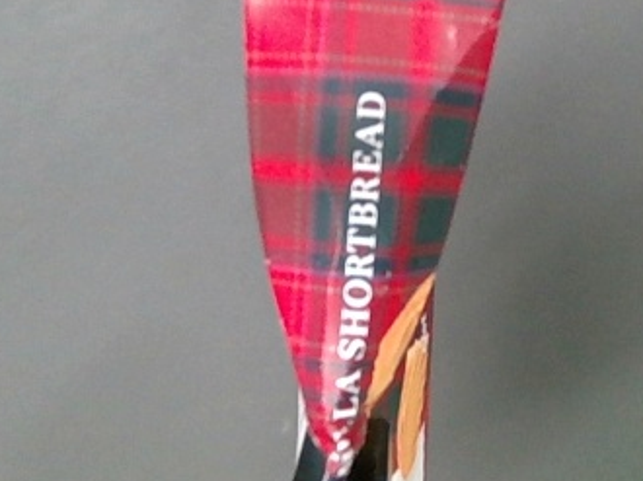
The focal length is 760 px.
1. Give me the range from the camera to the spot at pixel (x=573, y=102).
(A) 4.27 metres
(B) 0.98 metres
(C) 2.04 metres
(D) 0.47 metres
(D)
2. Camera distance of the spot at pixel (x=10, y=51)?
(A) 0.30 metres
(B) 0.46 metres
(B)
3. How far is the spot at pixel (x=384, y=215) to the spot at pixel (x=451, y=119)?
(A) 0.05 metres
(B) 0.03 metres
(C) 0.02 metres
(C)
4. Estimate how far from the lens the spot at pixel (x=466, y=388) is.
(A) 1.13 metres
(B) 0.52 metres
(C) 5.40 metres
(D) 2.47 metres
(B)
